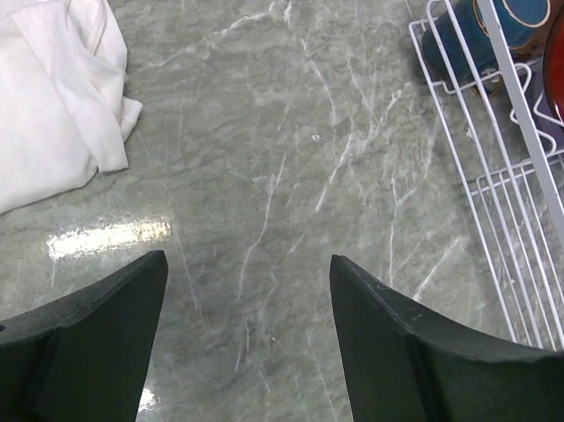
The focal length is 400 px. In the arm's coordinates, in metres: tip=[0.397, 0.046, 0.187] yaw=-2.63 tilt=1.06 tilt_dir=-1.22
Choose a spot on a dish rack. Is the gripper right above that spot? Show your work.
Dish rack: pixel (530, 229)
Spot straight below the gripper: (197, 270)
Offset right in the picture ≈ 0.283 m
Offset up in the picture ≈ 0.040 m
Picture right, in the arm's axes = (cos(yaw), sin(yaw)) = (cos(-2.63), sin(-2.63)) = (-0.872, -0.490)
Picture up, in the arm's axes = (-sin(yaw), cos(yaw)) = (0.490, -0.872)
Move = offset right · picture right + offset up · picture up = 0.283 · (-0.872, -0.490) + 0.040 · (0.490, -0.872) = (-0.227, -0.174) m
New position = tip + move = (0.397, 0.046) + (-0.227, -0.174) = (0.170, -0.128) m
Distance to move = √((-0.227)² + (-0.174)²) = 0.286 m
Lined up (within 0.02 m)? 0.286 ≥ 0.02, so no
